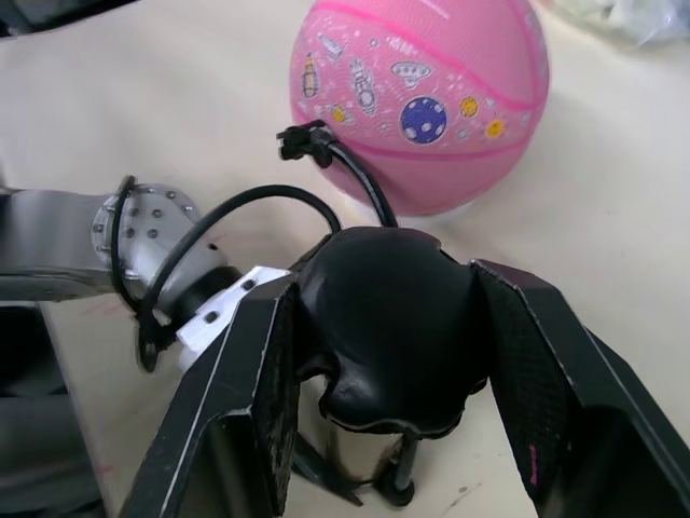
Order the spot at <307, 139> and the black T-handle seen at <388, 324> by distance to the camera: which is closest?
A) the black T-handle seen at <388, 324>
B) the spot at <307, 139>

A

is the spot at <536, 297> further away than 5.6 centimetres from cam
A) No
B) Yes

B

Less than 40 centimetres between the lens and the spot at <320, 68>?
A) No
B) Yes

B

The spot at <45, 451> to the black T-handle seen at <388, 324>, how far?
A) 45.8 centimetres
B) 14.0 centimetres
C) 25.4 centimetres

A

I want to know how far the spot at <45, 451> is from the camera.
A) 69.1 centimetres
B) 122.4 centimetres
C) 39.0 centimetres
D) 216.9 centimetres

C

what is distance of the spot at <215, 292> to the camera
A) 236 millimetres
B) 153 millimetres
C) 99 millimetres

A

